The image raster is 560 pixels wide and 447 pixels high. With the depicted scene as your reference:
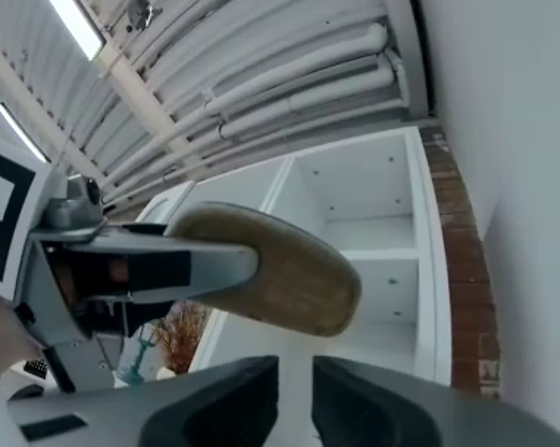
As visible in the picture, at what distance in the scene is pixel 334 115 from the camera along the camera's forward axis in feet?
3.481

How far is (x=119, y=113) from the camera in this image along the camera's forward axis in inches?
74.10

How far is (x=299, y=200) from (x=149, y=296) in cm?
45.3

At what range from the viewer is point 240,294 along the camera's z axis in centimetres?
13.7

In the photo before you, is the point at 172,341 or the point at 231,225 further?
the point at 172,341

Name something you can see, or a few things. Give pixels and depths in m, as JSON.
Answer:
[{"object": "pouch", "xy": [278, 266], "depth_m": 0.141}]

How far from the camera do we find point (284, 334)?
415 millimetres

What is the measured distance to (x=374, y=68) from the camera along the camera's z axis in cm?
108.1

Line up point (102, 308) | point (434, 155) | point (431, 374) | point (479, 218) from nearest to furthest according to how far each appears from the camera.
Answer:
1. point (102, 308)
2. point (431, 374)
3. point (479, 218)
4. point (434, 155)

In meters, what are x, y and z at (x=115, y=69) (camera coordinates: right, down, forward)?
(-1.325, -1.254, 1.391)

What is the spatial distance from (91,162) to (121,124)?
1253mm

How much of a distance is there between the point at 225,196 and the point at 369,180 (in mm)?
467

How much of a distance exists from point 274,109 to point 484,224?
1.037m

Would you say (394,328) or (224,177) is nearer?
(394,328)

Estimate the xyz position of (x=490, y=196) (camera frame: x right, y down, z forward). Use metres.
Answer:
(0.513, -0.078, 0.417)

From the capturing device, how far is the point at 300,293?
14.4 centimetres

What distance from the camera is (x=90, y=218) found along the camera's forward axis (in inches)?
4.36

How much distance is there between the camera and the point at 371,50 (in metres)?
0.758
